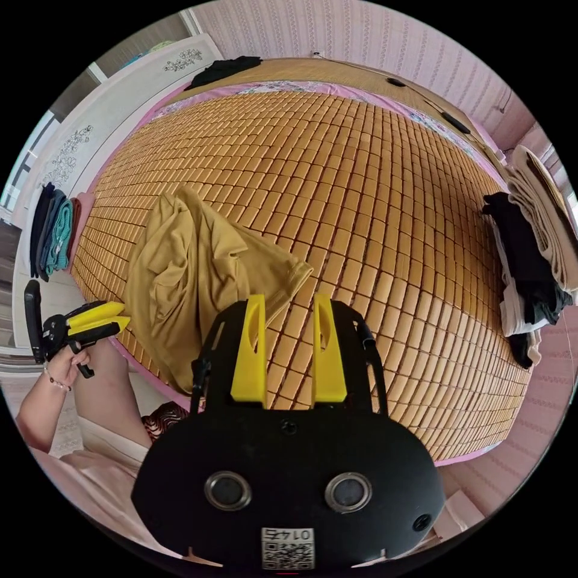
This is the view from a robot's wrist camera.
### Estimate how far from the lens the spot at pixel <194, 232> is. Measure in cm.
In this image, the depth of the spot at pixel <194, 232> is roughly 21.0 cm.

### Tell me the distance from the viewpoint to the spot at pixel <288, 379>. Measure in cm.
The depth at the spot at pixel <288, 379> is 18.7 cm.

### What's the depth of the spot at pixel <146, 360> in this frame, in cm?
Looking through the camera, the spot at pixel <146, 360> is about 20.4 cm away.

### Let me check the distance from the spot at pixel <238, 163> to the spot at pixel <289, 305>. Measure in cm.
The segment joining the spot at pixel <238, 163> and the spot at pixel <289, 305> has a length of 26.9 cm.

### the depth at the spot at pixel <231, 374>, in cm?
Along the camera's viewing axis, the spot at pixel <231, 374> is 6.5 cm out.

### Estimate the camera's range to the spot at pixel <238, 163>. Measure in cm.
The range from the camera to the spot at pixel <238, 163> is 24.0 cm.

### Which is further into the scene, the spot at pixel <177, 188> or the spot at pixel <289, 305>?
When the spot at pixel <177, 188> and the spot at pixel <289, 305> are compared by camera distance, the farther is the spot at pixel <177, 188>.

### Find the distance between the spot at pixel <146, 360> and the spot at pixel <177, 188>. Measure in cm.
The spot at pixel <177, 188> lies at a distance from the spot at pixel <146, 360> of about 31.6 cm.

